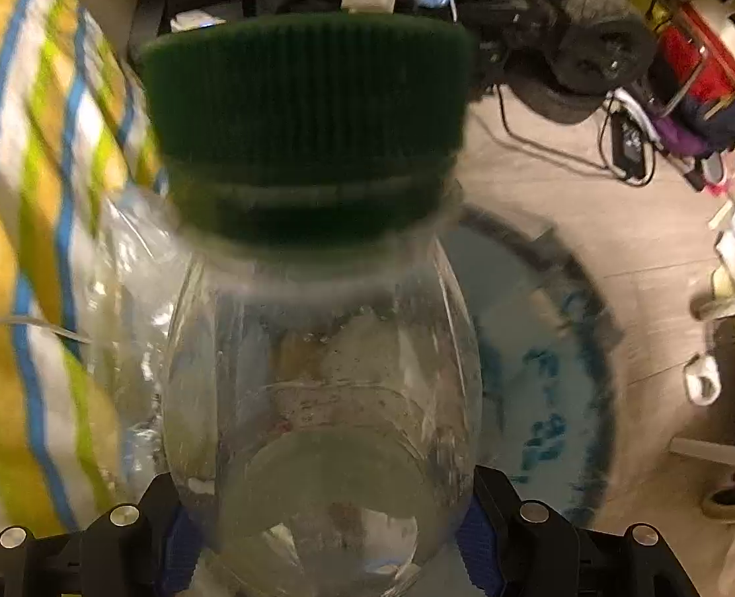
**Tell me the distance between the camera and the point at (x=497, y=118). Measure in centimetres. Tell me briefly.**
60.2 cm or so.

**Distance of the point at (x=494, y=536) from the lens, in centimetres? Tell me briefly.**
6.9 cm, roughly.

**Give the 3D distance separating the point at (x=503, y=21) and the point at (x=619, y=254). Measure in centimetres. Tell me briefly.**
About 39.5 cm, straight-line.

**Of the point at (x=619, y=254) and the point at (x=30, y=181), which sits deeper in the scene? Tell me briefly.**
The point at (x=619, y=254), I'd say.

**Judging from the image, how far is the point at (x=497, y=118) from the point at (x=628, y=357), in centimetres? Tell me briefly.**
That's roughly 43.0 cm.

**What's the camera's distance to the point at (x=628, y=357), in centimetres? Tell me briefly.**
It's roughly 53.3 cm from the lens.

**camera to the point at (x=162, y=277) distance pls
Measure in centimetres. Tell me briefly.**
Approximately 17.6 cm.

